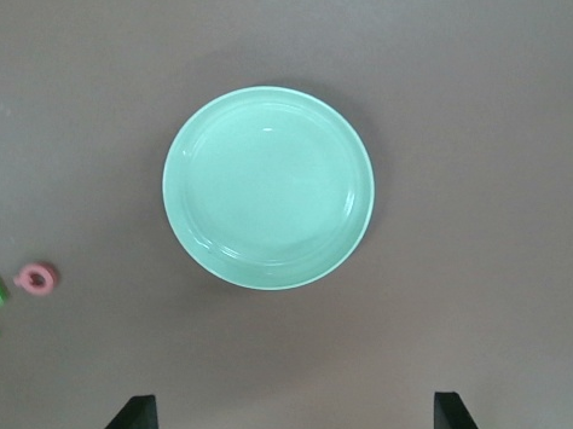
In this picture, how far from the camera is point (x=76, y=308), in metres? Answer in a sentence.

Relative to the camera, point (x=76, y=308) sits at a depth of 0.514 metres.

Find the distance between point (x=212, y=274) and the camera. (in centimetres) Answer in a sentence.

The distance between the lens and point (x=212, y=274) is 49.8 centimetres.

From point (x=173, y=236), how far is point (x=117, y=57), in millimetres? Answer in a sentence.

The 3D distance between point (x=173, y=236) and point (x=117, y=57) comes to 174 millimetres.

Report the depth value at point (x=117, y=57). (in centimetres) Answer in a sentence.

From where the picture was taken, point (x=117, y=57) is about 43.5 centimetres away.

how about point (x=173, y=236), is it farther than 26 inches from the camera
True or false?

false

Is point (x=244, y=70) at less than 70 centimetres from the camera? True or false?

true

